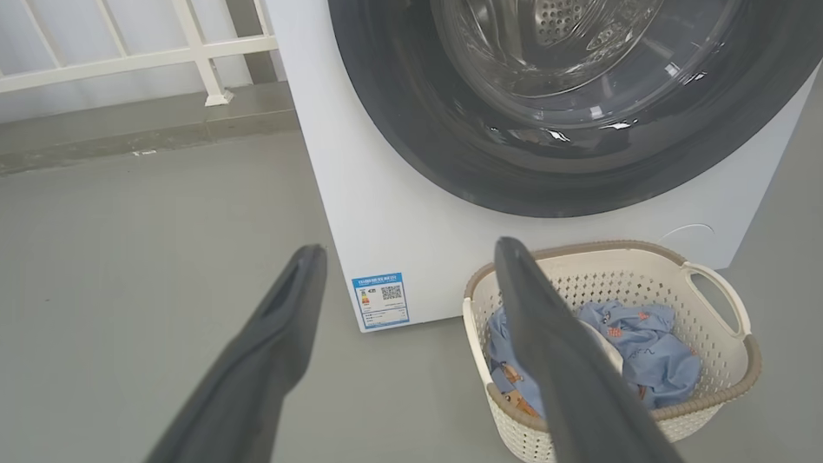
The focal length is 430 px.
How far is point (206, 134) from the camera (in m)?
1.105
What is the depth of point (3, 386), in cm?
58.8
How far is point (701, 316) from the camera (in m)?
0.483
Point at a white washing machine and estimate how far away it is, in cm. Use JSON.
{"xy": [556, 29], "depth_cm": 45.0}
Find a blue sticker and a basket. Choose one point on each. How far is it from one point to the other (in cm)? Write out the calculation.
Blue sticker: at (378, 290), depth ≈ 55.3 cm
Basket: at (633, 273), depth ≈ 55.5 cm
Gap in the image plane ≈ 33.2 cm
Depth gap = 55.5 - 55.3 = 0.2 cm
Distance = √(gap in the image plane² + depth gap²) = √(33.2² + 0.2²) = 33.2 cm
